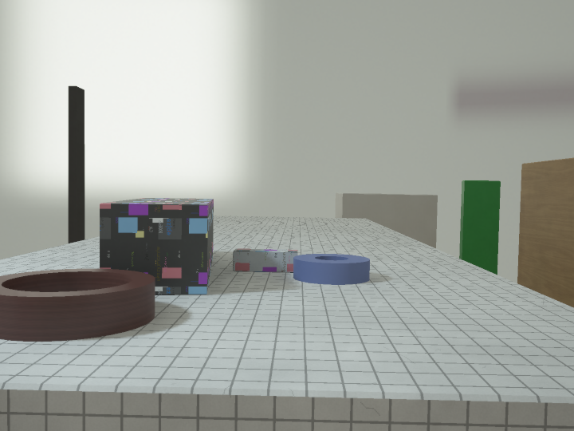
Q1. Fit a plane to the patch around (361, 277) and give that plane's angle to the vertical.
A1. 0°

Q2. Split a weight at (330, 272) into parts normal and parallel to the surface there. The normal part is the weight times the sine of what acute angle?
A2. 0°

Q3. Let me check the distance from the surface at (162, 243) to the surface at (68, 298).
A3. 13.0 cm

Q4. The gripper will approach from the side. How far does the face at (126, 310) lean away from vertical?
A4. 0°

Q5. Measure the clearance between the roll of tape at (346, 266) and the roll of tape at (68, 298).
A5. 16.2 cm

